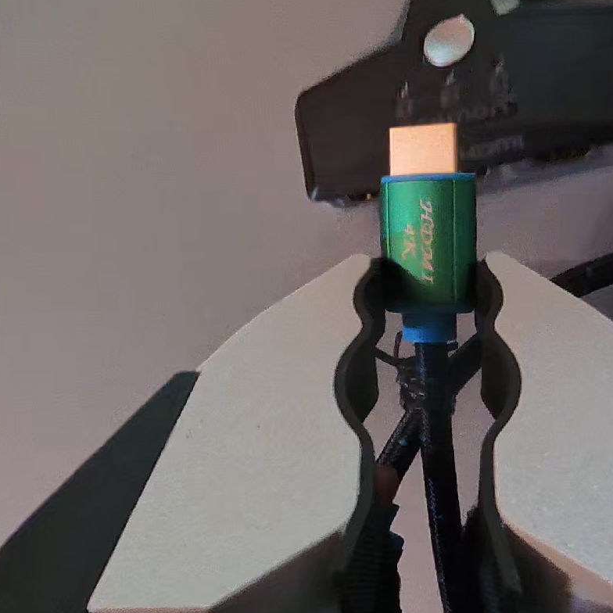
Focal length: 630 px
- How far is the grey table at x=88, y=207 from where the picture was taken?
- 29.3 centimeters
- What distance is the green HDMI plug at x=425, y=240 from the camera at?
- 11.8 centimeters
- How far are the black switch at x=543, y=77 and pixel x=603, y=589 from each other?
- 12.8 centimeters
